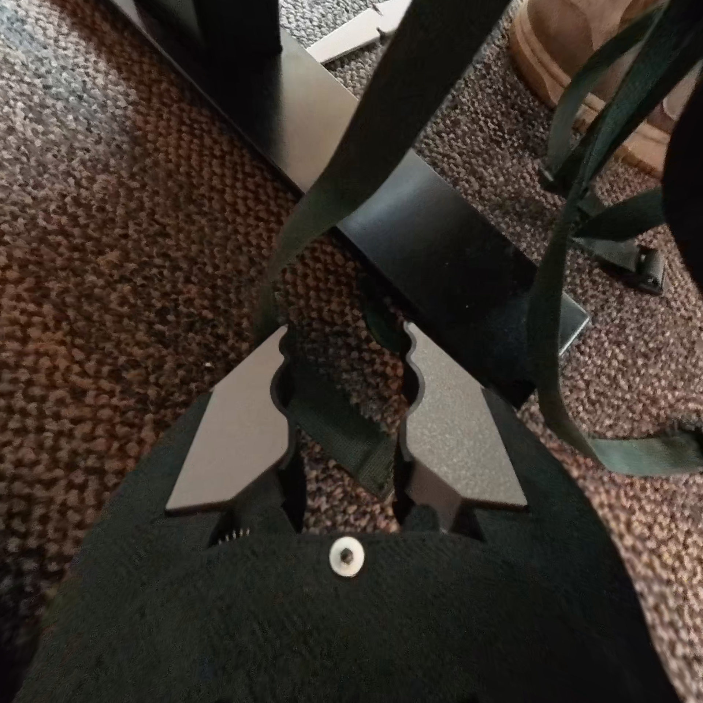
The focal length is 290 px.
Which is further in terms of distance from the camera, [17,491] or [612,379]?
[612,379]

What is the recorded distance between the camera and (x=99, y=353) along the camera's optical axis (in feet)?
0.456

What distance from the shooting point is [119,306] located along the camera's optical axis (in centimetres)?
14.7

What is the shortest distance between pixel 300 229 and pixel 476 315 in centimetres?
9.5

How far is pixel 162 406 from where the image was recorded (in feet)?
0.449

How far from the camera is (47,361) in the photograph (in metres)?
0.134

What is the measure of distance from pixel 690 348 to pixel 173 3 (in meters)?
0.371

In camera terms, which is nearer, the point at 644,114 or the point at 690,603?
the point at 644,114

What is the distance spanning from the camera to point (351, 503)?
139mm

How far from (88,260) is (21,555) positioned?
0.131 metres

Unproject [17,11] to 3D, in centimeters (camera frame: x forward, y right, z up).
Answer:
(18.9, -21.4, 21.8)

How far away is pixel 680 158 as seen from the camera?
91 millimetres

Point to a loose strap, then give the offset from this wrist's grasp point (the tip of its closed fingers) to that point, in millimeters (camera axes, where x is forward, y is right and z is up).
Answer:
(342,430), offset (-5, -3, -53)

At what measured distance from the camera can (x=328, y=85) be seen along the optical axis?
7.01 inches

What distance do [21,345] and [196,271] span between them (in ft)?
0.267

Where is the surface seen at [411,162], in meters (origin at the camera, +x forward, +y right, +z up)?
(0.170, 0.035, 0.109)

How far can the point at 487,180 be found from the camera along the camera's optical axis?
0.719 ft

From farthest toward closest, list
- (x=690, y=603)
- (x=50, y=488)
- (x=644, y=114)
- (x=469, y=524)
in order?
(x=690, y=603) > (x=50, y=488) > (x=644, y=114) > (x=469, y=524)
